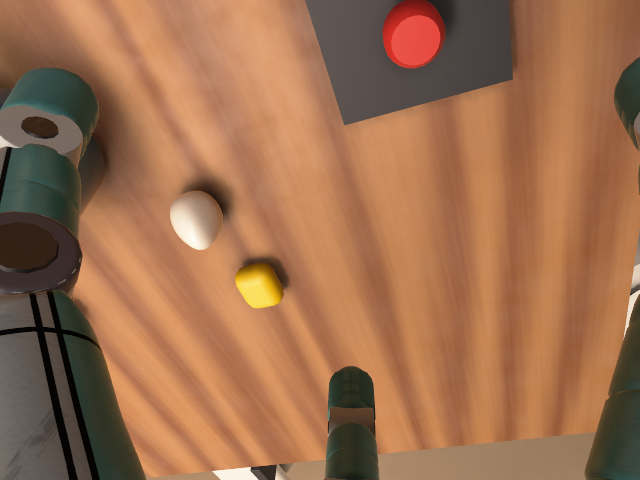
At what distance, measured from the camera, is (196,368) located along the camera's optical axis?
434mm

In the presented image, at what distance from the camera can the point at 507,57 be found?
0.232m

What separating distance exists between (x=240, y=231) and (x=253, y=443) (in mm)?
311

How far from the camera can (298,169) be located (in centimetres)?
28.9

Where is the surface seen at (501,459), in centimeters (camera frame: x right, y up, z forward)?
(51.7, -62.5, 132.3)

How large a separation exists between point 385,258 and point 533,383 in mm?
211

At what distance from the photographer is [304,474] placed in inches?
57.85

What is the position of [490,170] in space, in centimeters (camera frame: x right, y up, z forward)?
(10.4, 4.2, 28.3)

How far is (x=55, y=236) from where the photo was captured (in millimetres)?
67

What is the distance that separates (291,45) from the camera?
0.789 ft

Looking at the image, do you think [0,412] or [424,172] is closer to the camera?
[0,412]

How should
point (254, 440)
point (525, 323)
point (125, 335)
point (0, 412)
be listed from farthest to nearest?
point (254, 440), point (125, 335), point (525, 323), point (0, 412)

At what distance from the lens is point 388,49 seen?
21.5cm

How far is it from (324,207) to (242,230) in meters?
0.061

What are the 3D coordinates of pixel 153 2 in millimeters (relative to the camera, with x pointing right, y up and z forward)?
(-82, 118, 230)

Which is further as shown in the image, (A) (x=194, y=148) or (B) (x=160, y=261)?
(B) (x=160, y=261)

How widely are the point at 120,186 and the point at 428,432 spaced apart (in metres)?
0.391

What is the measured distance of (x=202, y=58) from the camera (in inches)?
9.72

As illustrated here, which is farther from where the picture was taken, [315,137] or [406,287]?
[406,287]

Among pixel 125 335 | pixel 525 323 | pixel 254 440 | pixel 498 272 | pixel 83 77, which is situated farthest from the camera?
pixel 254 440

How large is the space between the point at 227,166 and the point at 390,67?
0.115 metres

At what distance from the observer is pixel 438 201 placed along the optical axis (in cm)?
30.0

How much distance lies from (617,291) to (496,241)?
0.359 ft
